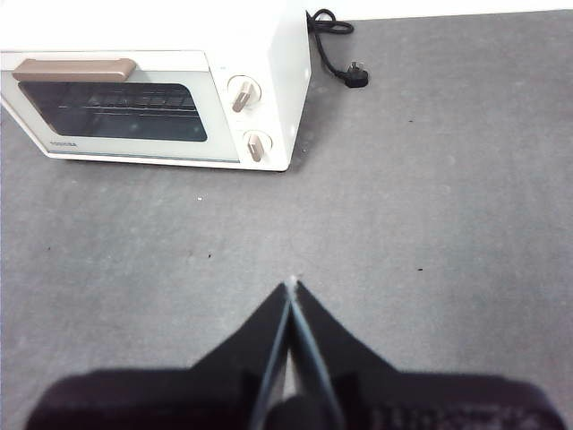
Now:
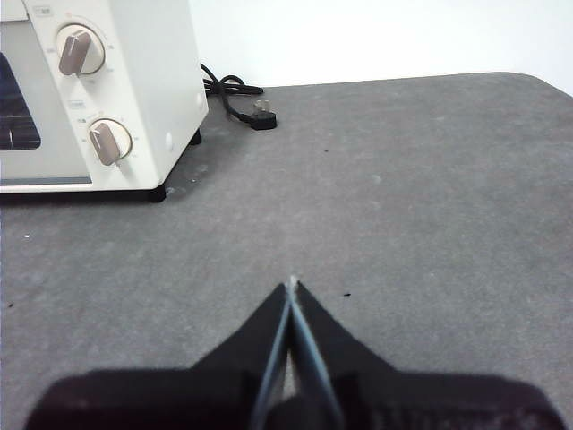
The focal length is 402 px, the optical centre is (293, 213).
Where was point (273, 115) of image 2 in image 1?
[366, 74]
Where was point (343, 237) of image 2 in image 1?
[420, 220]
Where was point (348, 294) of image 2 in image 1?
[421, 269]
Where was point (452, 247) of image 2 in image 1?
[499, 236]
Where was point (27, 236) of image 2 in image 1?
[200, 199]
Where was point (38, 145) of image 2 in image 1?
[205, 139]
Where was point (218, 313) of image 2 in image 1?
[337, 274]
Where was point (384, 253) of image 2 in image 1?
[449, 236]
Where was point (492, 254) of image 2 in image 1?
[527, 245]
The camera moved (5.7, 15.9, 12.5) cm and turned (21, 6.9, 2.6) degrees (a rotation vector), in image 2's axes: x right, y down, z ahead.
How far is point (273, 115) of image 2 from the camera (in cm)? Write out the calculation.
In image 1: (366, 74)
Lens distortion: small
With the camera's turn undone = (366, 74) rotated by (-21, -6.9, -2.6) degrees = (311, 226)
Disparity in y = 226 - 115 = 111 px
Pixels from centre = 226 - 213 = 13 px
Depth = (focal length * move down - pixels from centre * move ahead) / disparity = (402 * 15.9 - 13 * 12.5) / 111 = (6391.8 - 162.5) / 111 = 6229.3 / 111 = 56.1 cm
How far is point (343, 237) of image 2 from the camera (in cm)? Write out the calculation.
In image 1: (420, 220)
Lens distortion: small
With the camera's turn undone = (420, 220) rotated by (-21, -6.9, -2.6) degrees = (379, 368)
Disparity in y = 368 - 237 = 131 px
Pixels from centre = 368 - 213 = 155 px
Depth = (focal length * move down - pixels from centre * move ahead) / disparity = (402 * 15.9 - 155 * 12.5) / 131 = (6391.8 - 1937.5) / 131 = 4454.3 / 131 = 34.0 cm
